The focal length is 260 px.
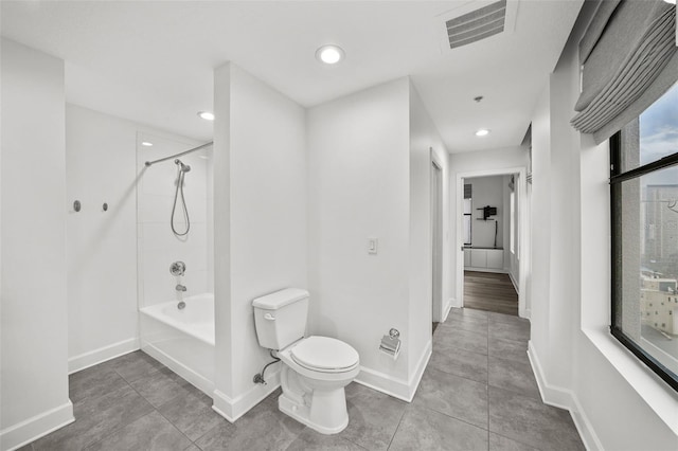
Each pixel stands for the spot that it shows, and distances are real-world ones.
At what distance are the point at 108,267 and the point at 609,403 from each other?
3745 mm

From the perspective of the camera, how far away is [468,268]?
272 inches

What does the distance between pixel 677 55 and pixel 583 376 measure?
1701mm

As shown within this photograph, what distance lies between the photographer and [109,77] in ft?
6.21

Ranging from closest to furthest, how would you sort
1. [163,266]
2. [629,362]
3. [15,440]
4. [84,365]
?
1. [629,362]
2. [15,440]
3. [84,365]
4. [163,266]

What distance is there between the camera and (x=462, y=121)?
281cm

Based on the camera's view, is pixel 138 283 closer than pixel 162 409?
No

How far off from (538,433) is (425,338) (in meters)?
0.96

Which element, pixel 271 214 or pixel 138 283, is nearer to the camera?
pixel 271 214

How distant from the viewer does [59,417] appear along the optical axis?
5.38ft

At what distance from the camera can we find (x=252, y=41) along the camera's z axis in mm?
1554

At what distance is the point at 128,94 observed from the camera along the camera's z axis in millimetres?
2131

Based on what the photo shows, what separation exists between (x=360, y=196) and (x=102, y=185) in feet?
7.94

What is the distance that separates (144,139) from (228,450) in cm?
287

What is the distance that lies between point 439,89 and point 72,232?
3.34 m

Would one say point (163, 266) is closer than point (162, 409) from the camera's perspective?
No

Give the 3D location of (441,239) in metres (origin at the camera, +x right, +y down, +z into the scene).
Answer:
(1.32, 0.18, 3.39)

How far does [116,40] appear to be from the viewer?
153cm

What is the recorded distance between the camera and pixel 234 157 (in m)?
1.74

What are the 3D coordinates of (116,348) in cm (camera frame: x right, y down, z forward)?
(-213, 118, 251)

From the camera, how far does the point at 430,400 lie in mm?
1883

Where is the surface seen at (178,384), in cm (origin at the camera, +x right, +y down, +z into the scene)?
(-126, 125, 206)

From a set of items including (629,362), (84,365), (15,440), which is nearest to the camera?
(629,362)
